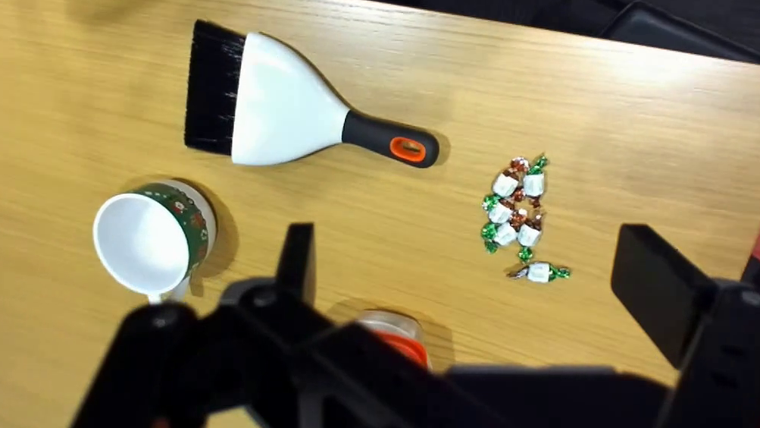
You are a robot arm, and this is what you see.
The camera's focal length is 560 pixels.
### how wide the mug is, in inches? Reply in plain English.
That'd be about 5.0 inches.

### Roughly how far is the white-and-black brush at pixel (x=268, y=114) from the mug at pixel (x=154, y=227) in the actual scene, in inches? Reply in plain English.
I'd say 8.4 inches.

